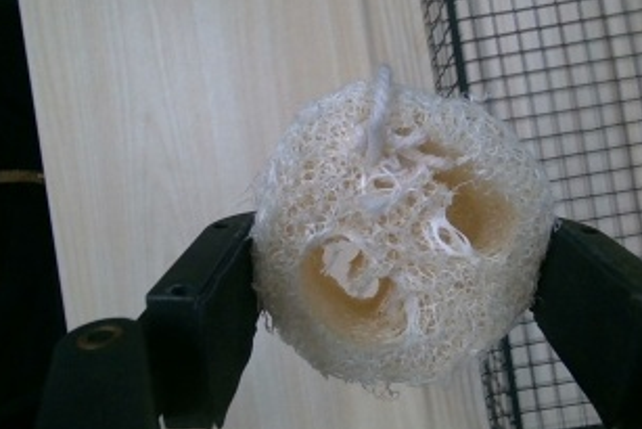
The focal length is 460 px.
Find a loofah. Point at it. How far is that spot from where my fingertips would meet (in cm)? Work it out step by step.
Where the fingertips would meet: pixel (388, 244), depth ≈ 11.2 cm
Loofah: pixel (400, 231), depth ≈ 7.5 cm
Ahead = object depth - fingertip depth = 7.5 - 11.2 = -3.7 cm
Right of the fingertips ≈ -0.1 cm
Down from the fingertips ≈ -0.5 cm
Straight-line distance = sqrt(ahead^2 + right^2 + down^2) = sqrt((-3.7)^2 + (-0.1)^2 + (-0.5)^2) = 3.7 cm
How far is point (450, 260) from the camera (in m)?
0.077
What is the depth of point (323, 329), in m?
0.080
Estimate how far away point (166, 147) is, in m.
0.275
